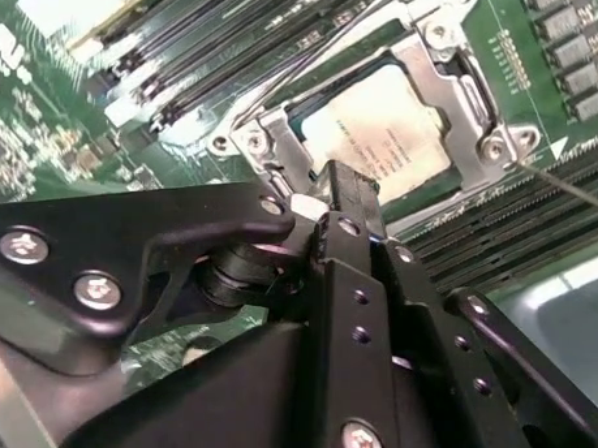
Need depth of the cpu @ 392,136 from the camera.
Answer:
17.8 centimeters
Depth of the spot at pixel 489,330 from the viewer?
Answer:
11.3 centimeters
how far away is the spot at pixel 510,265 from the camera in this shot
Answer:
21.0 centimeters
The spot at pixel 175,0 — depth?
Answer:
16.2 centimeters
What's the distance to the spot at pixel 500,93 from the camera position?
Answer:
17.7 centimeters
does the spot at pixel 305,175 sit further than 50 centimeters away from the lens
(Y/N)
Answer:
N
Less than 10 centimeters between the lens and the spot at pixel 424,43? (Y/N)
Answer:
N
